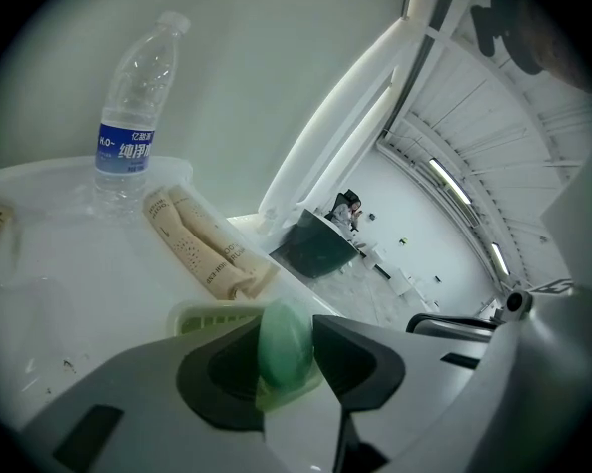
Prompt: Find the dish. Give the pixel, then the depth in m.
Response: [199, 319], 0.092 meters

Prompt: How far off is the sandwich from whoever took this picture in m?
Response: Sandwich not found

